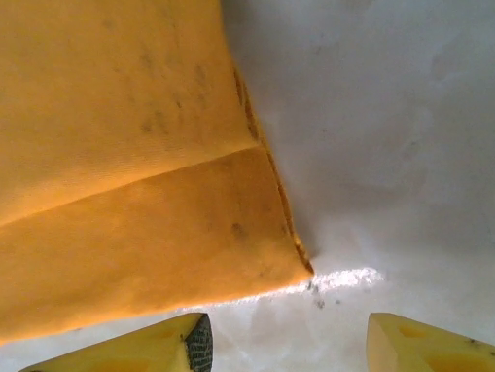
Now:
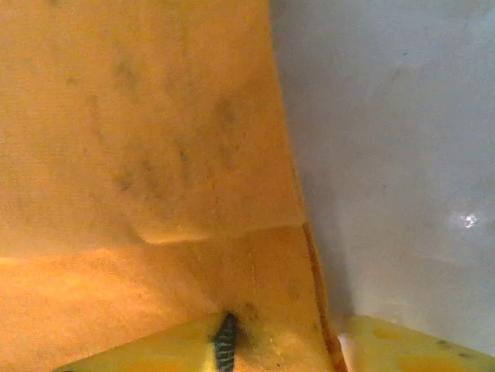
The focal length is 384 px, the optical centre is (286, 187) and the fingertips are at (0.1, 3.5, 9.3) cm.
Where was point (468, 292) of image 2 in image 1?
[399, 210]
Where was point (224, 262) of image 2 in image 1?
[212, 183]
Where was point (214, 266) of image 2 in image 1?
[206, 187]
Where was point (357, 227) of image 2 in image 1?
[309, 163]
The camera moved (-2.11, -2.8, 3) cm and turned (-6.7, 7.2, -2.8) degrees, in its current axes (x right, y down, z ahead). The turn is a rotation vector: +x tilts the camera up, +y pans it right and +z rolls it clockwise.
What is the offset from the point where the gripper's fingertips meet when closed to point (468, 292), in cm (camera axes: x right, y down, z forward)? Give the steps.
In image 1: (399, 210)
Lens distortion: small
Without the rotation = (399, 210) rotated by (6.7, -7.2, 2.8) degrees = (348, 169)
Shift in y = 169 - 292 = -123 px
Pixels from centre = 169 - 187 = -18 px
Depth = (focal length * move down - pixels from centre * move ahead) / shift = (384 * (-2.8) - (-18) * 3) / (-123) = (-1075.2 - (-54)) / (-123) = -1021.2 / (-123) = 8.3 cm
Right of the camera = (x - centre x) * depth / focal length = (468 - 286) * 8.3 / 384 = 3.9 cm
Down from the camera = (y - centre y) * depth / focal length = (292 - 187) * 8.3 / 384 = 2.3 cm
From the fingertips = (right, down, depth) - fingertips = (3.9, 2.3, 8.3) - (0.1, 3.5, 9.3) = (3.8, -1.2, -1.0) cm
Between the fingers? maybe
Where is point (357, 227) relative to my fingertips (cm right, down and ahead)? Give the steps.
In image 1: (309, 163)
Lens distortion: small
Without the rotation = (309, 163) rotated by (6.7, -7.2, 2.8) degrees = (263, 117)
Shift in y = 117 - 227 = -110 px
Pixels from centre = 117 - 187 = -70 px
Depth = (focal length * move down - pixels from centre * move ahead) / shift = (384 * (-2.8) - (-70) * 3) / (-110) = (-1075.2 - (-210)) / (-110) = -865.2 / (-110) = 7.9 cm
Right of the camera = (x - centre x) * depth / focal length = (357 - 286) * 7.9 / 384 = 1.5 cm
Down from the camera = (y - centre y) * depth / focal length = (227 - 187) * 7.9 / 384 = 0.8 cm
From the fingertips = (right, down, depth) - fingertips = (1.5, 0.8, 7.9) - (0.1, 3.5, 9.3) = (1.4, -2.7, -1.4) cm
Between the fingers? no
